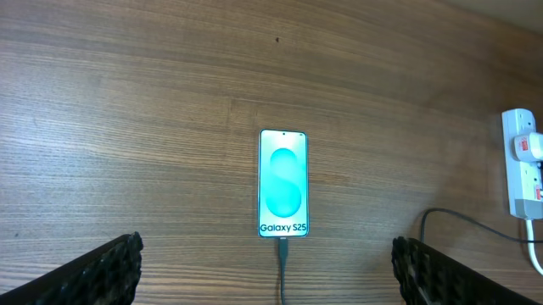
How broad is the phone? (Unit: cm) Number only. Answer: 7.0
what length is the phone
(Unit: cm) Number only. Answer: 14.5
